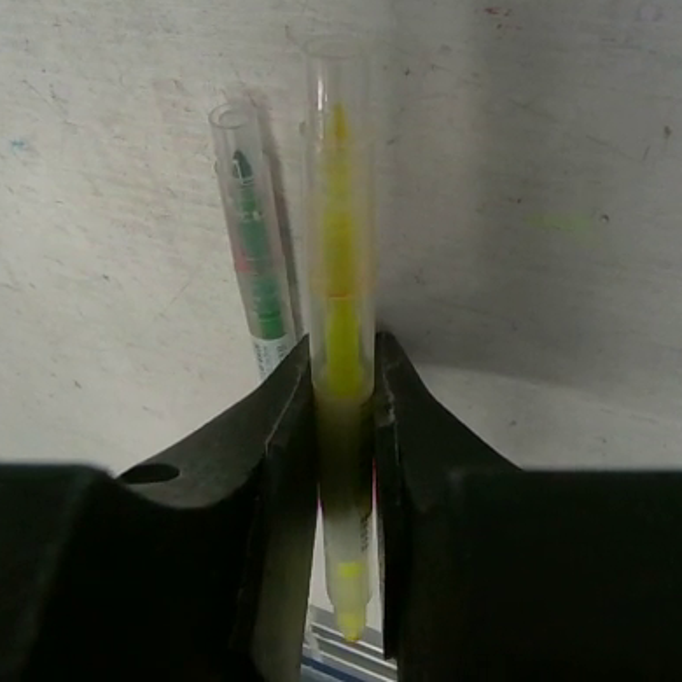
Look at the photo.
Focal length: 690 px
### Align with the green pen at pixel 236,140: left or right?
left

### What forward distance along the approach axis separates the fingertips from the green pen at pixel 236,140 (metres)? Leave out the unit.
0.007

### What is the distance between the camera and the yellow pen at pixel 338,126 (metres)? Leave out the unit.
0.099

